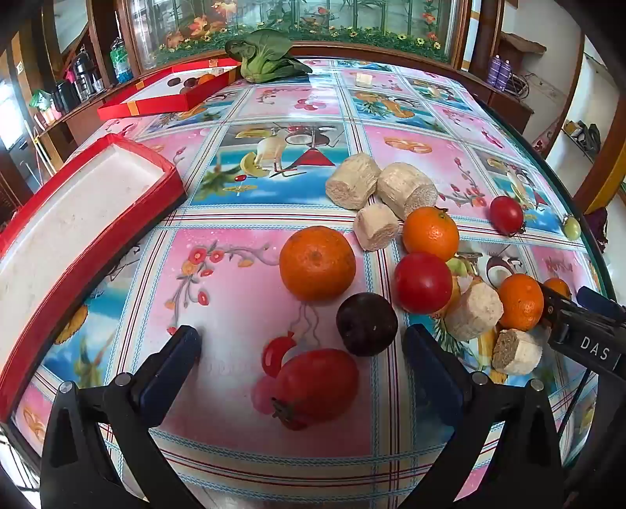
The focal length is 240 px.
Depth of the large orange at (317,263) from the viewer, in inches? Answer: 4.0 in from the camera.
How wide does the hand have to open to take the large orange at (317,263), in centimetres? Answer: Probably around 3.4 cm.
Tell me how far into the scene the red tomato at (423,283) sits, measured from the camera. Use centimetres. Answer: Maybe 10.1 cm.
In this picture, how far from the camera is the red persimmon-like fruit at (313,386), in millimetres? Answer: The camera is 80 mm from the red persimmon-like fruit at (313,386).
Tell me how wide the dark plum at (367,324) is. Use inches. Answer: Approximately 1.0 in.
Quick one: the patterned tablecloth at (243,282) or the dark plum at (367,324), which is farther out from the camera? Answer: The patterned tablecloth lies farther out.
